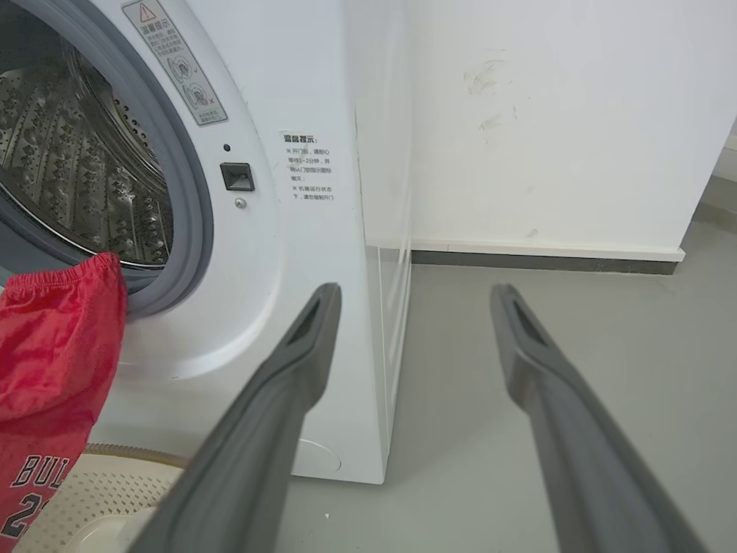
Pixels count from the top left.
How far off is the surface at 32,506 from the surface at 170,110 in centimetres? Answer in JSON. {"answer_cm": 34.1}
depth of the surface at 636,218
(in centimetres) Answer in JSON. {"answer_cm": 81.5}
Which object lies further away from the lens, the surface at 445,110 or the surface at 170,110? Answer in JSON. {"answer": "surface at 445,110"}
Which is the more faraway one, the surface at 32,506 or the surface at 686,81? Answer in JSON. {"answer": "surface at 686,81"}
